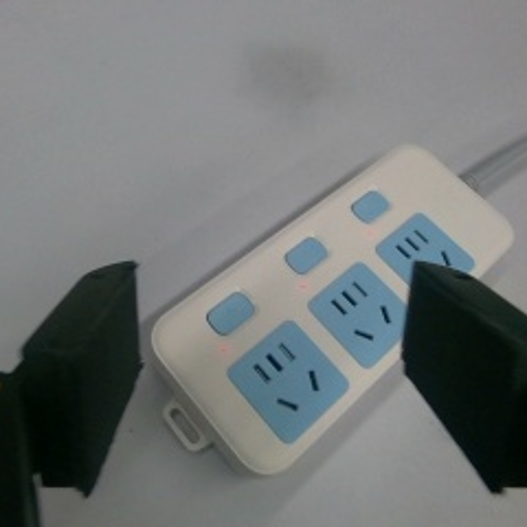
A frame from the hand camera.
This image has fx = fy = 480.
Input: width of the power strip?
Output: 70 millimeters
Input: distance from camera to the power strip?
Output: 193 millimeters
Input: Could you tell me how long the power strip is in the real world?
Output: 175 millimeters
